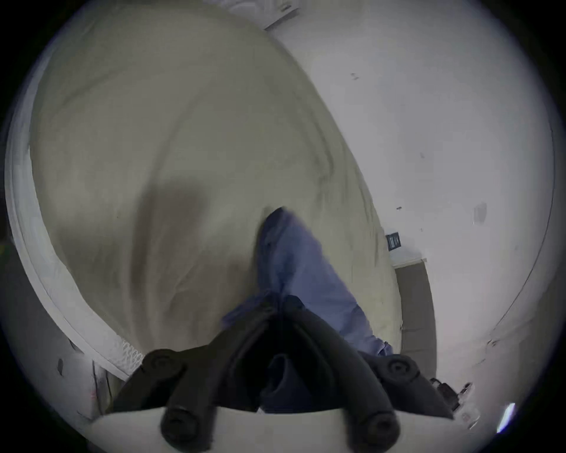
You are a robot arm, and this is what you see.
> How big is the depth gap between the point at (394, 115) and the point at (174, 153)? (in cm) A rough figure will do.
64 centimeters
> What's the depth to the point at (418, 309)? (in cm) A rough figure will do.
87 centimeters
> I'm wondering how far the point at (371, 208) is from the point at (174, 153). (in cm) A rough figure will do.
93 centimeters
> Given the point at (183, 157) and the point at (348, 120), return the one farther from the camera.
the point at (348, 120)
> Give me the range from the camera to the point at (371, 208). (in cm) A rough figure will do.
83 centimeters
> How far is the point at (212, 260) from where the picture was taken? (in cm) A rough figure will do.
11 centimeters
